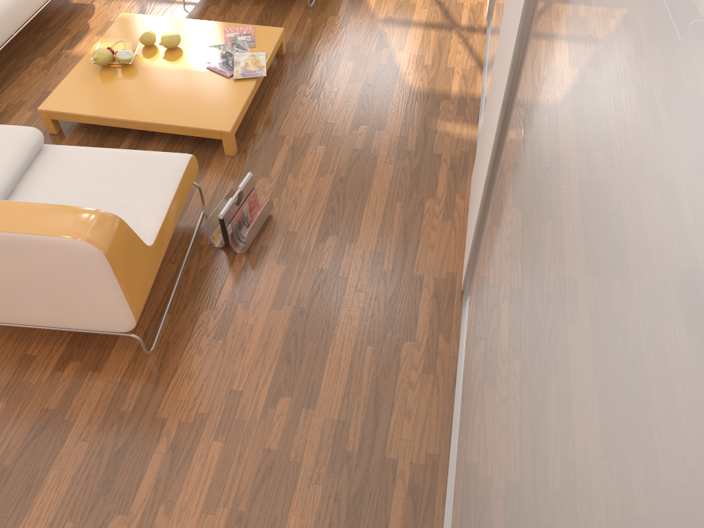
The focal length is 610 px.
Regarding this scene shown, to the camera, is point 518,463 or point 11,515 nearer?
point 518,463

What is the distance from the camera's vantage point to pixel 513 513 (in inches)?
33.8

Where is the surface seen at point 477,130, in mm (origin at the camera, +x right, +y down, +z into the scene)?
(649, -692, 3155)

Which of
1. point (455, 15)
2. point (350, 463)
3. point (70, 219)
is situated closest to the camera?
point (70, 219)

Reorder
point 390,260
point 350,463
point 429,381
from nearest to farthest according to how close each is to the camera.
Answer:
point 350,463
point 429,381
point 390,260

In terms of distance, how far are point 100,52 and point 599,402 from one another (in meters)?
3.31

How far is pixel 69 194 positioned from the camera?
2314 mm

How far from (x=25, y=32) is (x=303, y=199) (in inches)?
93.1

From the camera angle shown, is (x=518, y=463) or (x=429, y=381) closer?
(x=518, y=463)

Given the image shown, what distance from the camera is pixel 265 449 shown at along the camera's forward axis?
2.03m

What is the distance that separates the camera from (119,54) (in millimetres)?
3239

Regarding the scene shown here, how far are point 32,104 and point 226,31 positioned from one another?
113cm

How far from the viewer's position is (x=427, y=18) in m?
3.92

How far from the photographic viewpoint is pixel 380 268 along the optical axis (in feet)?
8.34

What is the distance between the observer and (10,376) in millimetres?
2209

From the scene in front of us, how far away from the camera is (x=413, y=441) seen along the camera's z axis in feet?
6.71

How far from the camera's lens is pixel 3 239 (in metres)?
1.79

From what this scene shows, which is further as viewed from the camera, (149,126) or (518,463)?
(149,126)

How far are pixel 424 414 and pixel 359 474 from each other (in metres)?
0.31

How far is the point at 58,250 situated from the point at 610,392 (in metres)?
1.69

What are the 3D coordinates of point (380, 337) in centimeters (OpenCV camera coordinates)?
(11, 28, 232)

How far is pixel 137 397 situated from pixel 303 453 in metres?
0.63

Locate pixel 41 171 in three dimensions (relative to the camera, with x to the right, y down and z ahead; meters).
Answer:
(-1.22, -0.36, 2.40)
